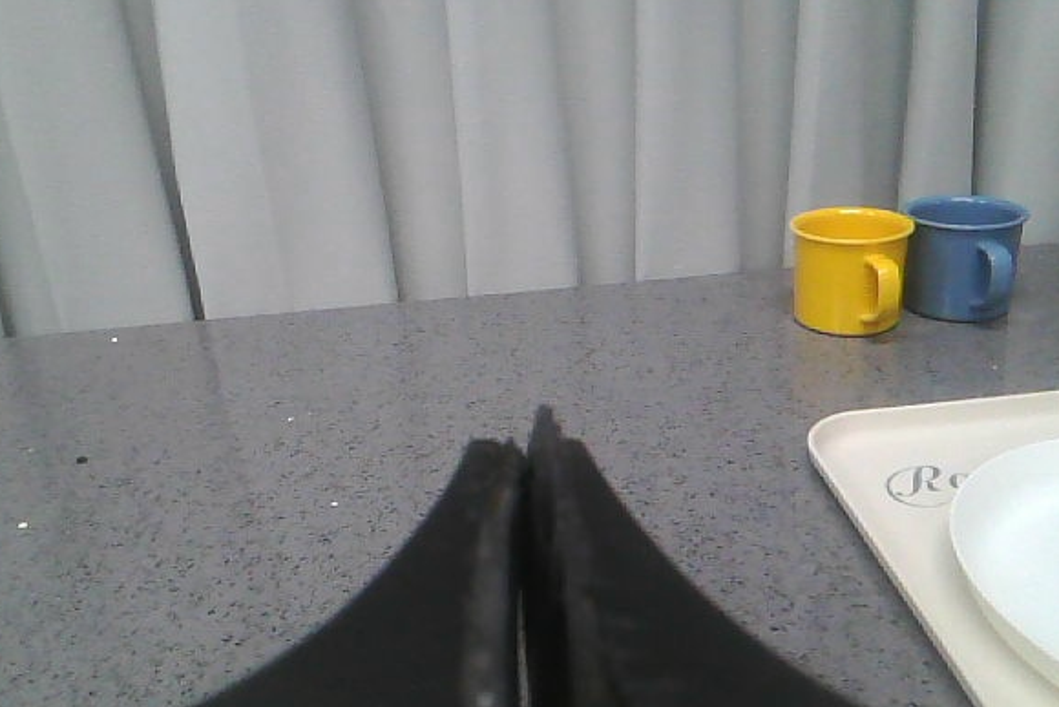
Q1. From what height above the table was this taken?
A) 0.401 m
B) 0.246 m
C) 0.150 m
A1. B

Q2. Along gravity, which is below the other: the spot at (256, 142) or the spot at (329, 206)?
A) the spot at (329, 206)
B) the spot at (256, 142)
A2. A

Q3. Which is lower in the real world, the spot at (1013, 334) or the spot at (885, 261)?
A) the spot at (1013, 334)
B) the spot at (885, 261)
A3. A

